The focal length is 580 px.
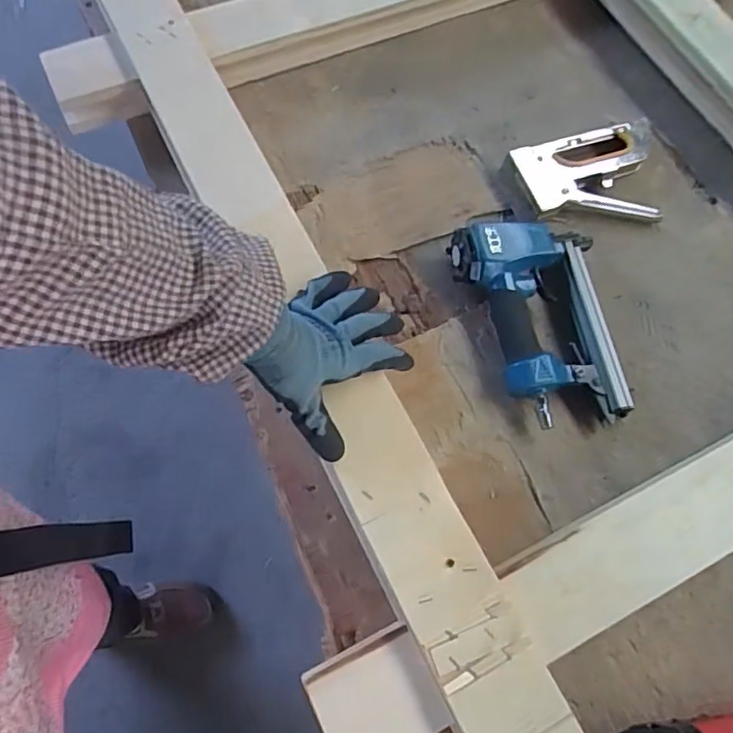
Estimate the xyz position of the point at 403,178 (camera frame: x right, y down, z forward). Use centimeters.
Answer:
(4.0, -20.3, 62.9)

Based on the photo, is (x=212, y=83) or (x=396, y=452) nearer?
(x=396, y=452)

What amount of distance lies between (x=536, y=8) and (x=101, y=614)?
88.3 cm

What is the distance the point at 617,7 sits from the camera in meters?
0.726

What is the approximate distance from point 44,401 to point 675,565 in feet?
3.547

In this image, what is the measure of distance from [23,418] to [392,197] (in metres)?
0.873

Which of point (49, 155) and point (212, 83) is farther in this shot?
point (212, 83)

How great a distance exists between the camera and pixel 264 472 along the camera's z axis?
1112 millimetres

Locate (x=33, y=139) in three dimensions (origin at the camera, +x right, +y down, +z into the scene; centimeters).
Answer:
(-12.5, -8.6, 21.9)

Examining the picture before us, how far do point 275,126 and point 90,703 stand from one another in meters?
0.918

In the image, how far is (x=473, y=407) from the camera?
1.767 ft

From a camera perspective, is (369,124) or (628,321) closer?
(628,321)

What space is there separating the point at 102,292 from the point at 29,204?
0.061 metres

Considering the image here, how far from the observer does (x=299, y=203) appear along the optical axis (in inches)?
23.85

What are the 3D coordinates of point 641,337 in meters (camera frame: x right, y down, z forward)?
(0.273, -0.029, 0.575)

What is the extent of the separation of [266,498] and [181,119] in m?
0.720

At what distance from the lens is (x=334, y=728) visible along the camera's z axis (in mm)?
396

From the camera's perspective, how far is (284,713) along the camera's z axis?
3.073 feet

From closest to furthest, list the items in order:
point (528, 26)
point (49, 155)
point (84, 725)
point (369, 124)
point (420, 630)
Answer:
point (49, 155)
point (420, 630)
point (369, 124)
point (528, 26)
point (84, 725)

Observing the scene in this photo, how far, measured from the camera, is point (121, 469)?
3.634ft

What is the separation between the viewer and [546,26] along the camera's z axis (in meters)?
0.744

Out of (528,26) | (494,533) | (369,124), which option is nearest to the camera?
(494,533)

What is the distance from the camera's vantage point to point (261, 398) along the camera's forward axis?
0.530m
